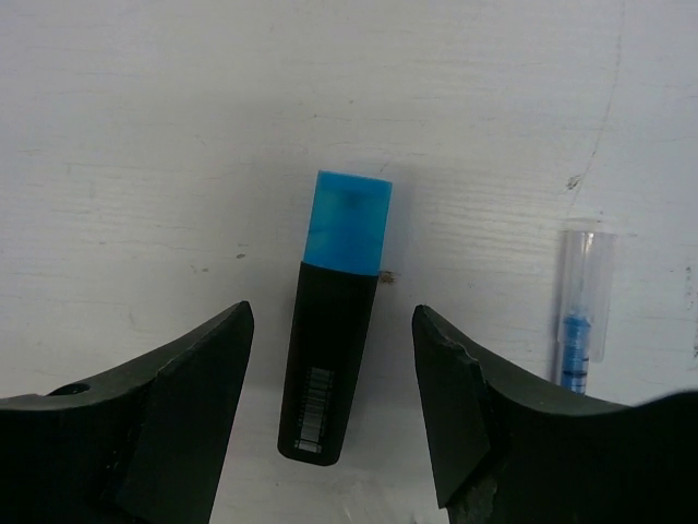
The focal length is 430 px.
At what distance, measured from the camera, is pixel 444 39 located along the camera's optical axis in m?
0.148

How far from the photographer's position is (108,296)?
0.556 ft

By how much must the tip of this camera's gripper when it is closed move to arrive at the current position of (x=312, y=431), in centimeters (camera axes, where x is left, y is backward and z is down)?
(0.7, -0.4, 4.2)

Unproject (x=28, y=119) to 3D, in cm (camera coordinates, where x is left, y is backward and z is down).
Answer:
(12.6, -16.6, -5.9)

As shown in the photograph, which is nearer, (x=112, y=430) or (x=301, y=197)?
(x=112, y=430)

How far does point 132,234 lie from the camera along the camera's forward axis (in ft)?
0.545

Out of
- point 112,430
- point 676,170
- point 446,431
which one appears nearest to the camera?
point 112,430

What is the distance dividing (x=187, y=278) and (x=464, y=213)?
10.7 centimetres

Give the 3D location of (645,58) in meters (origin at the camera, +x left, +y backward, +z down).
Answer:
(-0.100, -0.143, -0.071)

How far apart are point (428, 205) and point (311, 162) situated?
4.5cm

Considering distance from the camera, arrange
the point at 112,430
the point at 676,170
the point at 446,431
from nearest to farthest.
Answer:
the point at 112,430, the point at 446,431, the point at 676,170

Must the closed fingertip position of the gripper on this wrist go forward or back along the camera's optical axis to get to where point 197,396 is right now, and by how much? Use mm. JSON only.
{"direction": "back", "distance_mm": 51}

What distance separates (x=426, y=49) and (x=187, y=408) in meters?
0.137

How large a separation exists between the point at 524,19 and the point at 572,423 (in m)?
0.148

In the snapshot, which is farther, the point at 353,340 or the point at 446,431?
the point at 353,340

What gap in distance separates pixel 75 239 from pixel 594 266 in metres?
0.197

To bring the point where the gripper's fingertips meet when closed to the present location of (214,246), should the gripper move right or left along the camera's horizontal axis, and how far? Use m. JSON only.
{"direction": "left", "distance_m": 0.045}

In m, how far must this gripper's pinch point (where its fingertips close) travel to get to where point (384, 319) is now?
0.022

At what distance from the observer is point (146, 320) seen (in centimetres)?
16.9

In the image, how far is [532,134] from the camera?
148 millimetres

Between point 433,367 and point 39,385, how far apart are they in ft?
0.540

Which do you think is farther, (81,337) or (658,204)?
(81,337)

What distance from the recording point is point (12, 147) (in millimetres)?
168

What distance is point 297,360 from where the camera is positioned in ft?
0.494

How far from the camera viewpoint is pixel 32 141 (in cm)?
16.7

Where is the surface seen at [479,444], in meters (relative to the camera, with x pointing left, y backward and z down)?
(-0.023, -0.076, 0.032)

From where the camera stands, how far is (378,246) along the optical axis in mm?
146
